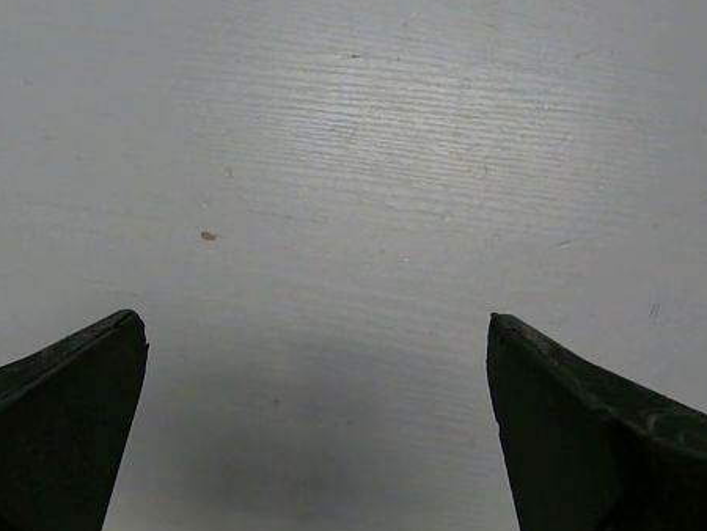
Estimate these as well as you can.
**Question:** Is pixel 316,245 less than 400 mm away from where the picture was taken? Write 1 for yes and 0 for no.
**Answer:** 1

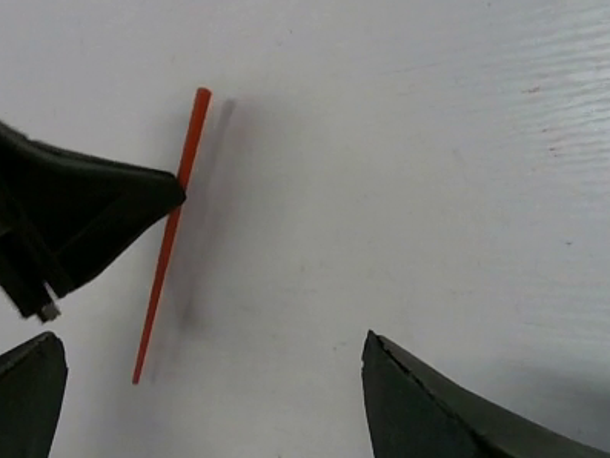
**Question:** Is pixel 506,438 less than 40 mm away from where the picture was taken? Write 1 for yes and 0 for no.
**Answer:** 0

